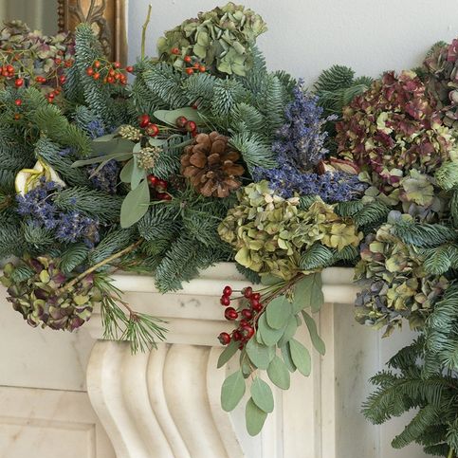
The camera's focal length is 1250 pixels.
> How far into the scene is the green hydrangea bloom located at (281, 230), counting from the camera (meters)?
1.263
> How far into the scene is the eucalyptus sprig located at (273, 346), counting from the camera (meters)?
1.294
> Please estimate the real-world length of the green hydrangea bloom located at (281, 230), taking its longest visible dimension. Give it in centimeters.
14.4
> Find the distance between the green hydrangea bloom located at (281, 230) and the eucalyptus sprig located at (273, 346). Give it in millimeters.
121
